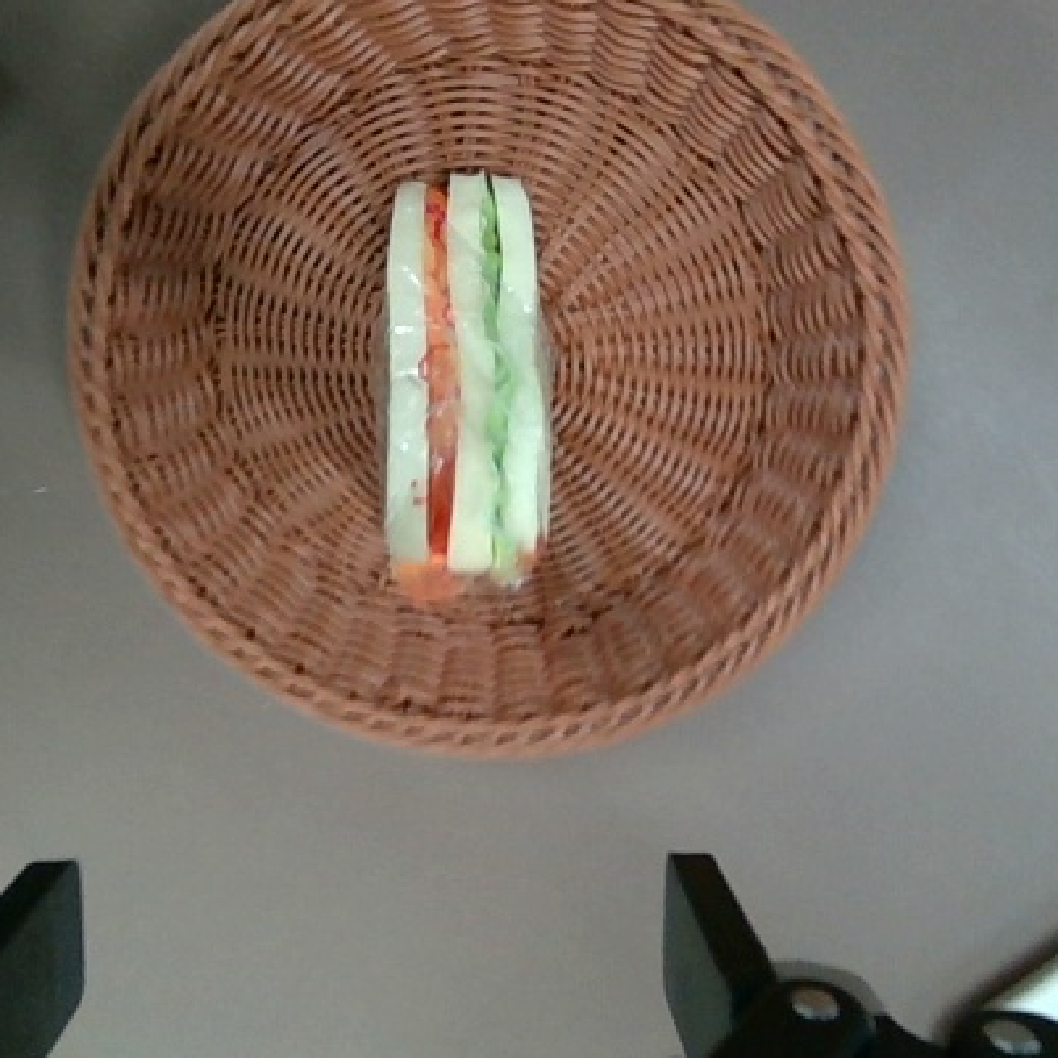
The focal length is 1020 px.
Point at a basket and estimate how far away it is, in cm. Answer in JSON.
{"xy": [719, 296], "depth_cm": 38.1}
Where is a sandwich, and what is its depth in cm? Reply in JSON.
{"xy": [464, 385], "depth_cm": 31.6}
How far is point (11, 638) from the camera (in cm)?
45.0
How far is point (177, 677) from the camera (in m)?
0.450
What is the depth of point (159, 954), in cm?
48.7
